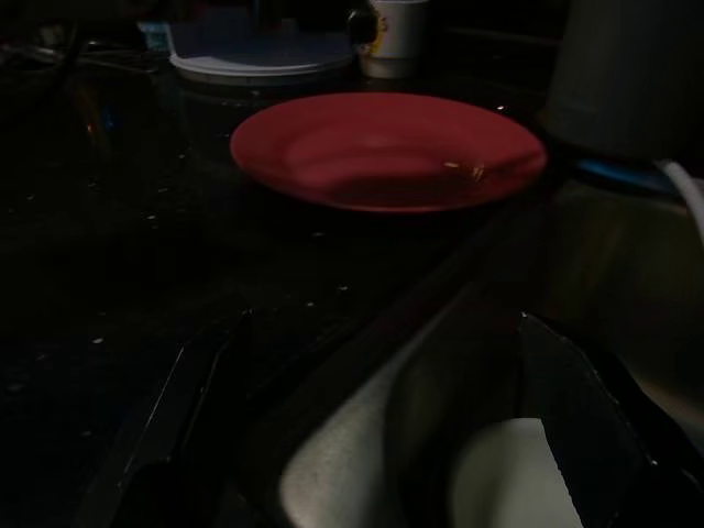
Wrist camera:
Where along the depth axis is pixel (344,311), counting from the camera (inches)? Tell me briefly.
The range from the camera to pixel (344,311) is 7.9 inches.
Where along the depth axis is pixel (551,94), counting from the camera (inches)? Tell me briefly.
The range from the camera to pixel (551,94) is 14.7 inches.
Where along the depth axis is pixel (299,330), counting from the camera (inches)? Tell me briefly.
The range from the camera to pixel (299,330) is 7.4 inches.
